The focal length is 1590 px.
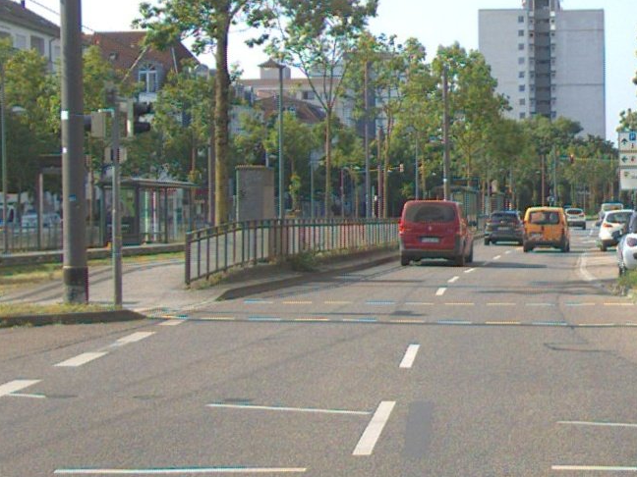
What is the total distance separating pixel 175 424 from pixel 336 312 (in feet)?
43.3

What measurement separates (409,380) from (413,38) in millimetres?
45065

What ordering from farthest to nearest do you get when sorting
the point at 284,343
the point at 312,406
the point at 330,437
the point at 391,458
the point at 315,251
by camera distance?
the point at 315,251 → the point at 284,343 → the point at 312,406 → the point at 330,437 → the point at 391,458

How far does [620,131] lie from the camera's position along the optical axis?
7034 cm

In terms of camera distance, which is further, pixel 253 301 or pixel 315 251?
pixel 315 251

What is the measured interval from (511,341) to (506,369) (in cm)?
375

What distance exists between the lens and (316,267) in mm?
38080

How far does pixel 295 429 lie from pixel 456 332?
32.6 feet

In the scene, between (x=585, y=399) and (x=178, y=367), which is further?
(x=178, y=367)

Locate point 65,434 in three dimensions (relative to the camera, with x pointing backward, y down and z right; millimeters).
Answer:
(-11512, 1299, -1735)

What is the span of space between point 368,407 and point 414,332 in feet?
27.5

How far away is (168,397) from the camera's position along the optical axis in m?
13.7

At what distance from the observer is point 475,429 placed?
11.5 m

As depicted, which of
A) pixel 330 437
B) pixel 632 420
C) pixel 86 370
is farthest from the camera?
pixel 86 370

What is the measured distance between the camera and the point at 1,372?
1634 cm

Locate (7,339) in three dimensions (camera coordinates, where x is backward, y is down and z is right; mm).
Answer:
(-20311, 1165, -3750)

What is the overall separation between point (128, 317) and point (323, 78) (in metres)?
26.1

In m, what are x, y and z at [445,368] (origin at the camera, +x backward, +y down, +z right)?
(-16.30, 1.27, 1.30)

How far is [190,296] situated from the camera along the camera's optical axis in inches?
1120

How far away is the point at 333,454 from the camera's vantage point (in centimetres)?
1037

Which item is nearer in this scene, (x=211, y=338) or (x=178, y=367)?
(x=178, y=367)

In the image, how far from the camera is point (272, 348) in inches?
742

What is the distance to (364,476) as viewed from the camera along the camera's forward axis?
376 inches
